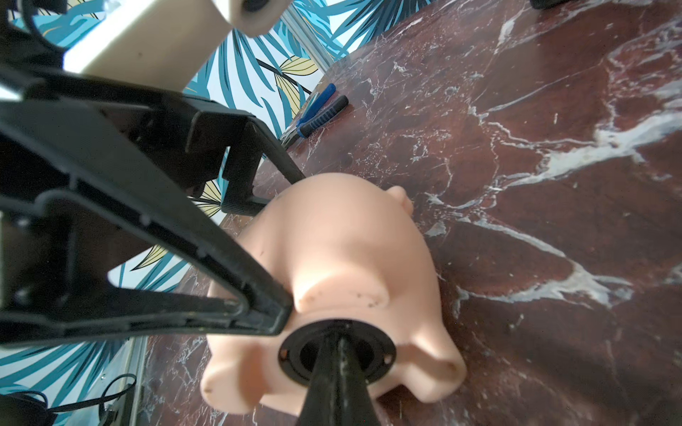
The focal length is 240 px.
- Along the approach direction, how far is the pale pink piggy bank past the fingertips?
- 0.8 cm.
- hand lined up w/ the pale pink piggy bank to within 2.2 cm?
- No.
